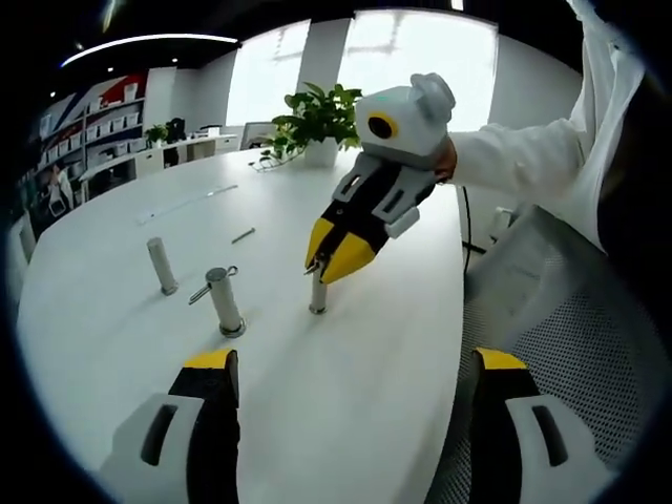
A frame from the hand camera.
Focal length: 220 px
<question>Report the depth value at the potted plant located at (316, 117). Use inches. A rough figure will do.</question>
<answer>In this image, the depth of the potted plant located at (316, 117) is roughly 28 inches.</answer>
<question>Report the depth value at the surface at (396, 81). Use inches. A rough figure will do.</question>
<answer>In this image, the depth of the surface at (396, 81) is roughly 74 inches.</answer>
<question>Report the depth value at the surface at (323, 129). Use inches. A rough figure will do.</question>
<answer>In this image, the depth of the surface at (323, 129) is roughly 28 inches.</answer>
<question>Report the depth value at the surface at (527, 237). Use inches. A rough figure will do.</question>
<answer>In this image, the depth of the surface at (527, 237) is roughly 9 inches.</answer>
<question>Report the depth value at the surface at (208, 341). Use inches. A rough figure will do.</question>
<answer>In this image, the depth of the surface at (208, 341) is roughly 6 inches.</answer>
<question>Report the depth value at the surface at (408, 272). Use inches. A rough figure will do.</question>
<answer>In this image, the depth of the surface at (408, 272) is roughly 12 inches.</answer>
